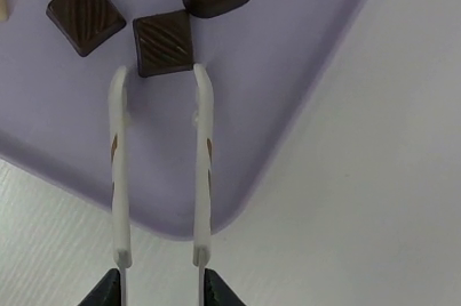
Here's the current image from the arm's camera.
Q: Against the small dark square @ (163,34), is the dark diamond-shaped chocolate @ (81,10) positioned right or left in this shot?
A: left
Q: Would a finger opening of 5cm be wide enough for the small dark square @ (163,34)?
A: yes
